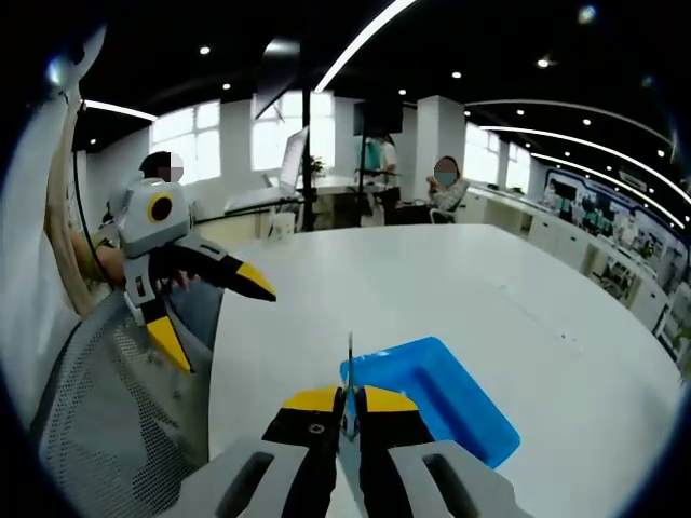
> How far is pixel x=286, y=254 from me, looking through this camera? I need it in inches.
22.8 inches or so.
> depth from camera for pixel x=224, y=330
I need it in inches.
Depth: 12.5 inches.
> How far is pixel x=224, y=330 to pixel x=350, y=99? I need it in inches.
Around 184.2 inches, point to point.
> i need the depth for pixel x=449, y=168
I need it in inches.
Looks like 69.9 inches.
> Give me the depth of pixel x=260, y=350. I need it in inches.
Approximately 11.5 inches.
